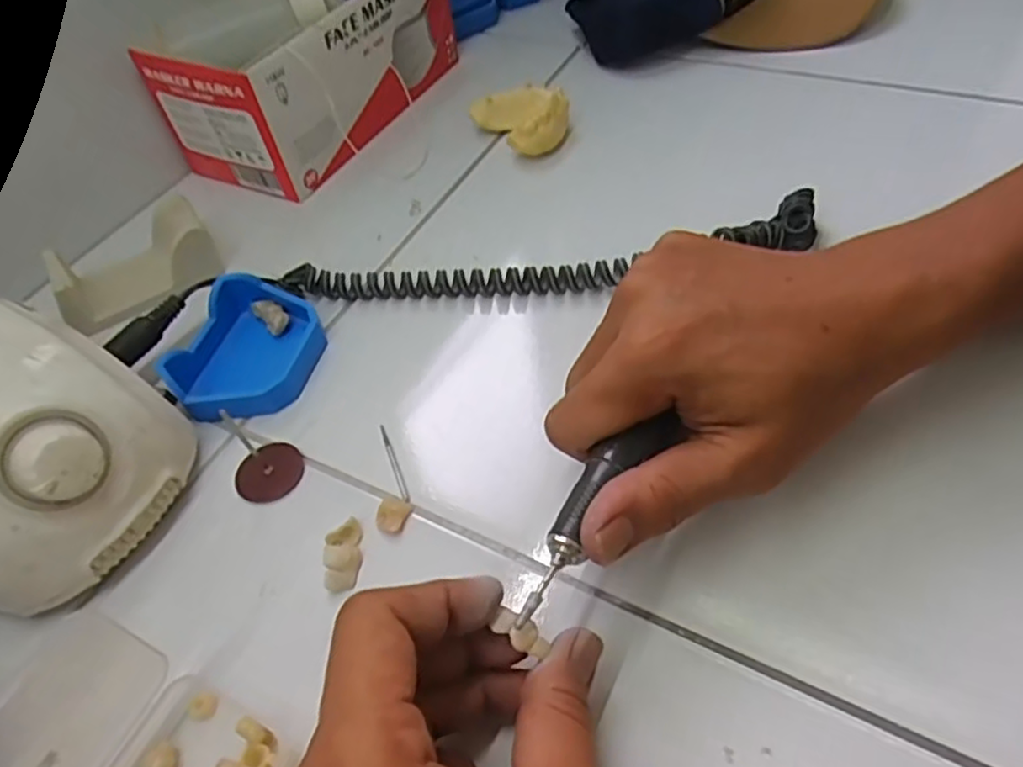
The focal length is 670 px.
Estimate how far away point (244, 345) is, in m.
0.330
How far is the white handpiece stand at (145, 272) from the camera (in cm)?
38.9
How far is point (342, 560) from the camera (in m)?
0.269
